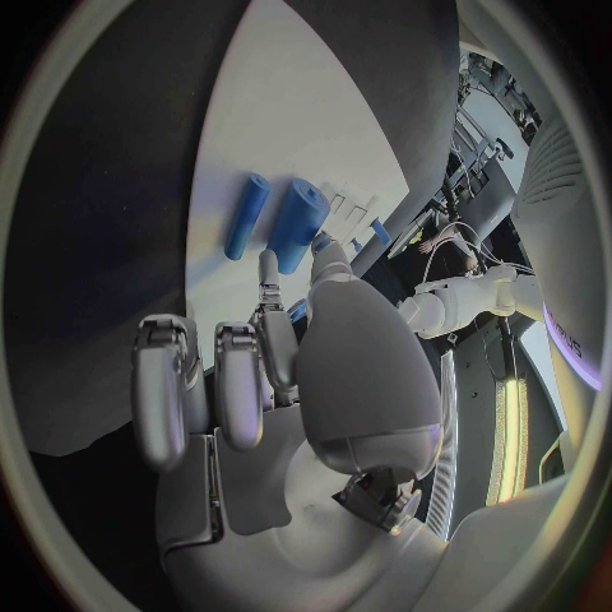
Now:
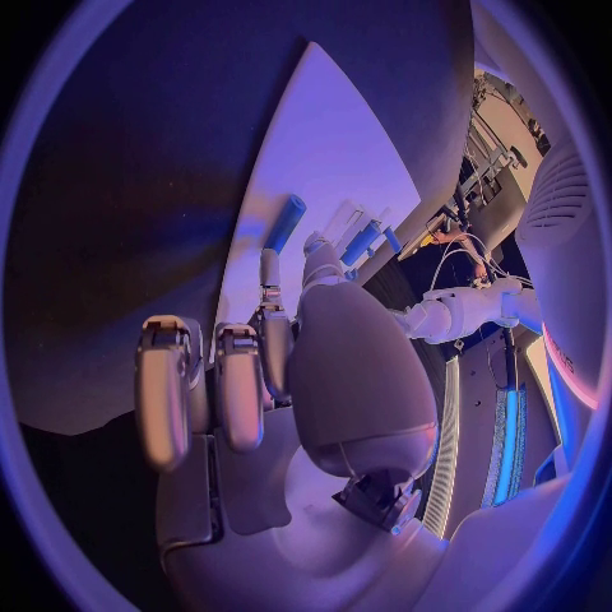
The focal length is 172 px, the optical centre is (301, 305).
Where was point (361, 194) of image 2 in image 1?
[342, 177]
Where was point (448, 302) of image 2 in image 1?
[441, 294]
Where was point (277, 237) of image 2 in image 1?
[239, 227]
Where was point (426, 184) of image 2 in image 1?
[414, 171]
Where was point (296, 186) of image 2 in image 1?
[259, 164]
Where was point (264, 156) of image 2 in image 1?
[212, 125]
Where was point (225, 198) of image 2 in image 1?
[171, 182]
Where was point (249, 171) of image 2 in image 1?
[197, 147]
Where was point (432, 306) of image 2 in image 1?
[425, 299]
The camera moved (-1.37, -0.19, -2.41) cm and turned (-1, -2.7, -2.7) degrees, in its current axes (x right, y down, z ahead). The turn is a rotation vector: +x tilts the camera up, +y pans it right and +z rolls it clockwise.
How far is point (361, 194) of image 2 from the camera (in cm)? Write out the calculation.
Same point in image 1: (342, 177)
Lens distortion: too large to triangulate
Depth ≈ 16.2 cm
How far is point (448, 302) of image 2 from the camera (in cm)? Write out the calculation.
Same point in image 1: (441, 294)
Lens distortion: too large to triangulate
Depth ≈ 33.6 cm
